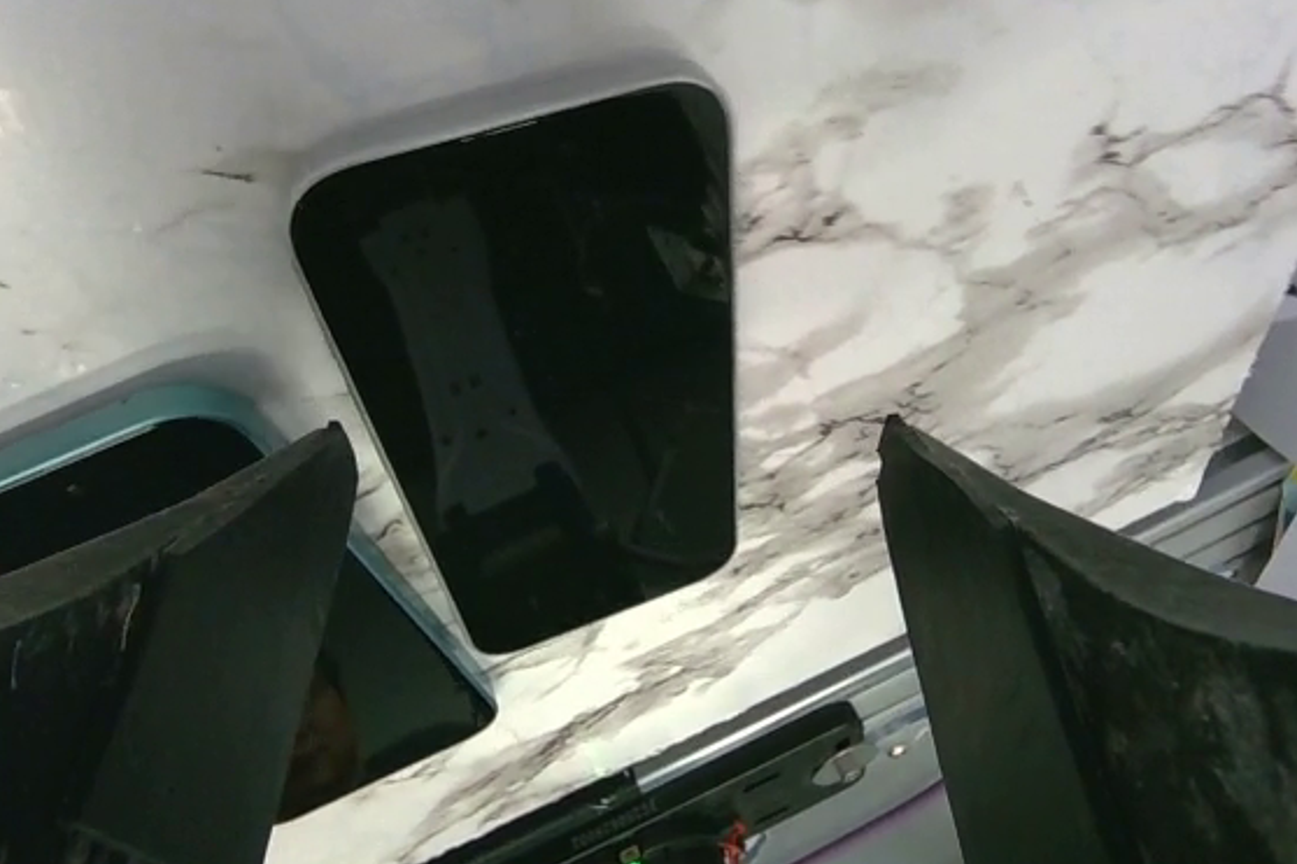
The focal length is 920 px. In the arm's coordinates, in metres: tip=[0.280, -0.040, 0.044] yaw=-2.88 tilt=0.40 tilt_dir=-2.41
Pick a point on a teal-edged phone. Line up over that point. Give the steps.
Teal-edged phone: at (378, 695)
Going straight down, the gripper lands at: (562, 341)
Offset right in the picture: about -0.053 m
Offset up in the picture: about -0.097 m
Picture right, in the arm's axes = (cos(yaw), sin(yaw)) = (cos(-2.88), sin(-2.88)) = (-0.966, -0.259)
Picture up, in the arm's axes = (-sin(yaw), cos(yaw)) = (0.259, -0.966)
Move = offset right * picture right + offset up * picture up = -0.053 * (-0.966, -0.259) + (-0.097) * (0.259, -0.966) = (0.026, 0.107) m
Goal = tip + move = (0.280, -0.040) + (0.026, 0.107) = (0.306, 0.067) m
Distance to move = sqrt(0.026^2 + 0.107^2) = 0.110 m
Already lined up (within 0.02 m)? 0.110 >= 0.02, so no
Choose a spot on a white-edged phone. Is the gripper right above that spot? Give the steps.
White-edged phone: at (515, 357)
Going straight down, the gripper lands at: (562, 341)
Offset right in the picture: about -0.010 m
Offset up in the picture: about -0.002 m
Picture right, in the arm's axes = (cos(yaw), sin(yaw)) = (cos(-2.88), sin(-2.88)) = (-0.966, -0.259)
Picture up, in the arm's axes = (-sin(yaw), cos(yaw)) = (0.259, -0.966)
Move = offset right * picture right + offset up * picture up = -0.010 * (-0.966, -0.259) + (-0.002) * (0.259, -0.966) = (0.009, 0.005) m
Goal = tip + move = (0.280, -0.040) + (0.009, 0.005) = (0.289, -0.035) m
Distance to move = sqrt(0.009^2 + 0.005^2) = 0.010 m
Lined up (within 0.02 m)? 0.010 < 0.02, so yes
